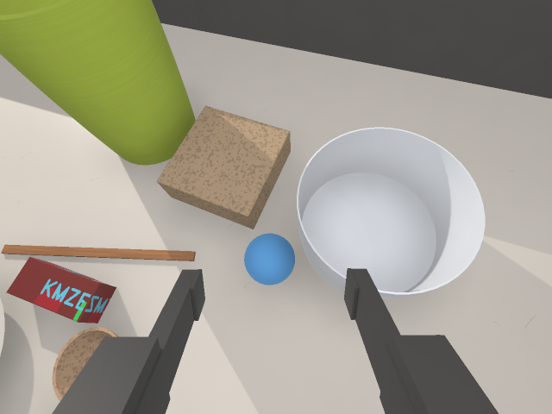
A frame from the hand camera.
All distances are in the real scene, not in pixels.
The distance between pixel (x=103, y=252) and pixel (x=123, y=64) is 0.17 metres.
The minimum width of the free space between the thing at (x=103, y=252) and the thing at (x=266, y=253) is 0.05 metres.
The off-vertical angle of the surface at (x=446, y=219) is 4 degrees.
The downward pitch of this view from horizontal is 66 degrees.
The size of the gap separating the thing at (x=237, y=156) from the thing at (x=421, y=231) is 0.04 metres.
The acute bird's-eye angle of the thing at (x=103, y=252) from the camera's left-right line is 3 degrees.
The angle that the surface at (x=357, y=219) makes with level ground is 0 degrees.
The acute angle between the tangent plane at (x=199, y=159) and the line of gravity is 90 degrees.
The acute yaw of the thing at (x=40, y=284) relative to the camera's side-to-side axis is 18 degrees.
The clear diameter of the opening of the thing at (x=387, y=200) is 0.13 metres.
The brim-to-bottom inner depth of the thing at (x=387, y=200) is 0.06 metres.
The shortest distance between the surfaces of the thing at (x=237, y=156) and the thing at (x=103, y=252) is 0.04 metres.
